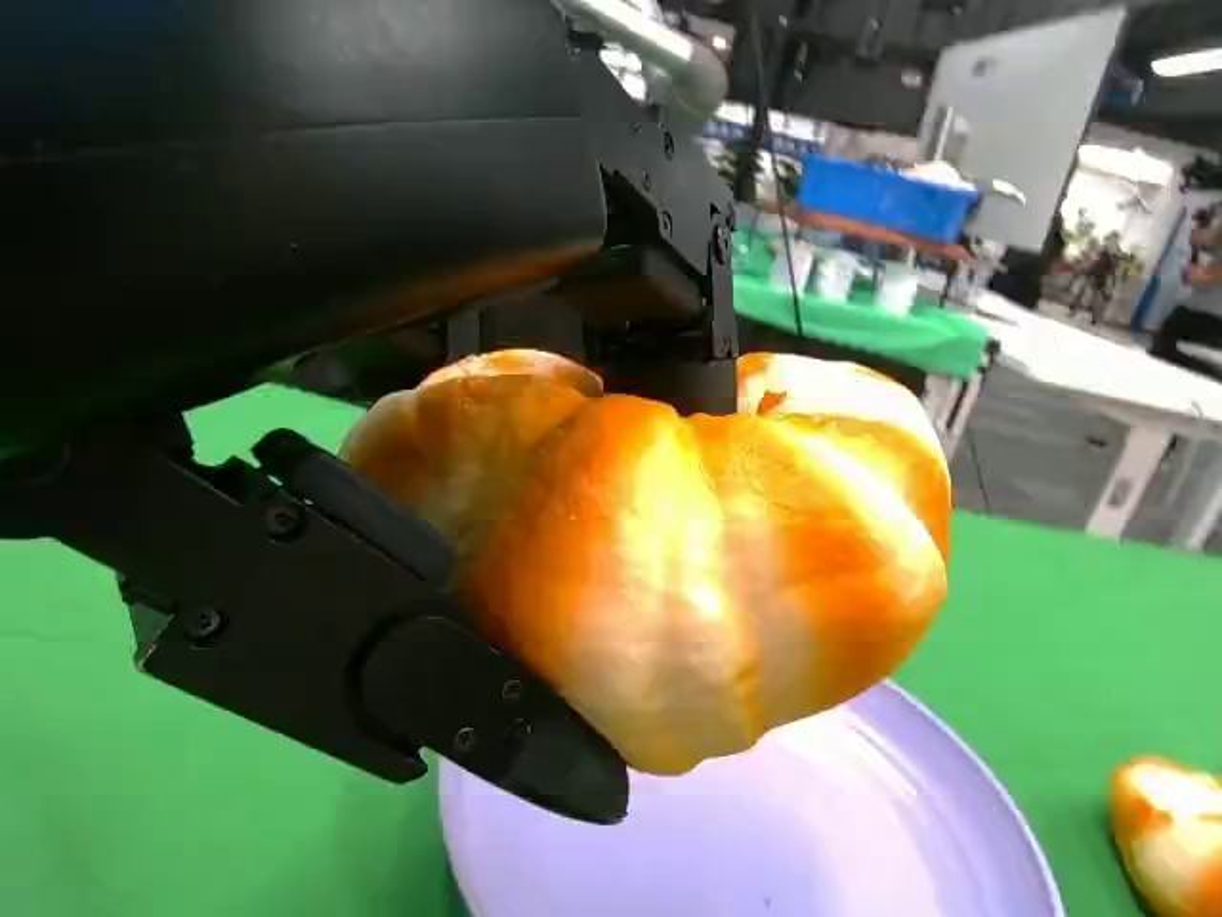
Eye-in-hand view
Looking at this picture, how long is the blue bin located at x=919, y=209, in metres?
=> Around 0.24 m
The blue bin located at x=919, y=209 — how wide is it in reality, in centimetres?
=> Around 7 cm
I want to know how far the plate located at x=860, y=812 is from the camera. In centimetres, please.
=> Around 27 cm
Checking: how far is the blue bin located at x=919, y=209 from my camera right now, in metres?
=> Around 1.04 m
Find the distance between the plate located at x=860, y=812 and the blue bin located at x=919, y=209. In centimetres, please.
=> Around 97 cm
